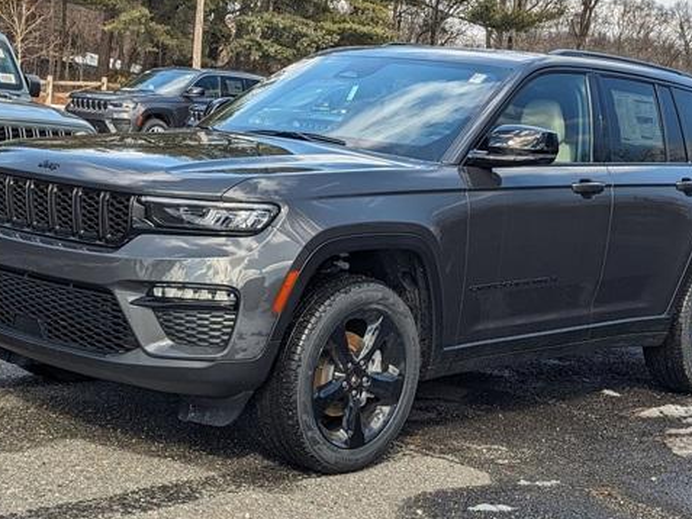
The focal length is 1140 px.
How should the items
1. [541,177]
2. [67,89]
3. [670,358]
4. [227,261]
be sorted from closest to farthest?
[227,261] < [541,177] < [670,358] < [67,89]

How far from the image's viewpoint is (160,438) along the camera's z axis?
4814 mm

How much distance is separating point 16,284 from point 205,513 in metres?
1.26

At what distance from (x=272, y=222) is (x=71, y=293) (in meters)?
0.81

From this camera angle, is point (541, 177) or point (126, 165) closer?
point (126, 165)

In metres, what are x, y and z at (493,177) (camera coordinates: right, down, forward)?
(0.65, -0.36, 5.02)

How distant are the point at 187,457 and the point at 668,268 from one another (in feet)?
9.66

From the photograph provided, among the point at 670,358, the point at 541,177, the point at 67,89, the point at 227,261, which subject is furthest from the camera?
the point at 67,89

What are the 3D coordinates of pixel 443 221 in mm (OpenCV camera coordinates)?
(408, -161, 4766)

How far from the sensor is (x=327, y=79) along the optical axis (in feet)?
18.8

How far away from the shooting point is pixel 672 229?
6107 mm

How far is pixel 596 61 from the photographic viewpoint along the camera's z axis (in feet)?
19.7

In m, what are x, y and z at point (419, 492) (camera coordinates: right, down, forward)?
(0.29, 0.91, 4.43)

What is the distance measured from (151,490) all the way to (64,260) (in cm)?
92

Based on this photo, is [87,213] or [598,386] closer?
[87,213]

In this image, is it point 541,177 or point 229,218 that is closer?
point 229,218

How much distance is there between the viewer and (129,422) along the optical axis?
16.4 ft

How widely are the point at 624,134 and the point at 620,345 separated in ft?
3.68

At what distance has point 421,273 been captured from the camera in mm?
4790

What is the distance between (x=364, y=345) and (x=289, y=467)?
0.58m

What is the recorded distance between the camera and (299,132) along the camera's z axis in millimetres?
5307

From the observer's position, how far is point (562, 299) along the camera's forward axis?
546 centimetres

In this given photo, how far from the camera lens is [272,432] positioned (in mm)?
4427
